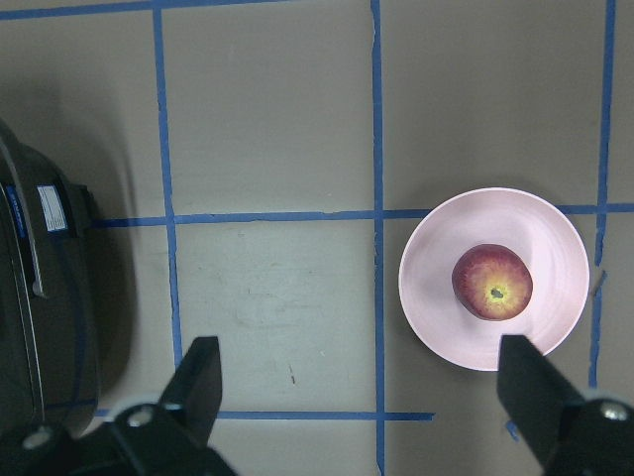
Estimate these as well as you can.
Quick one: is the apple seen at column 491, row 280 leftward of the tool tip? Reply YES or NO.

NO

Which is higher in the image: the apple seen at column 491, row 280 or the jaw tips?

the apple seen at column 491, row 280

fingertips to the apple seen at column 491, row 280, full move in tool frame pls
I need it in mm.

right: 141mm, then down: 61mm, then forward: 280mm

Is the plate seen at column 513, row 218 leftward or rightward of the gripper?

right

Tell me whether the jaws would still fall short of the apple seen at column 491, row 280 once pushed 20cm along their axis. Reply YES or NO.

YES

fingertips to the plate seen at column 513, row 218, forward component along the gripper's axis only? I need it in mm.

344mm

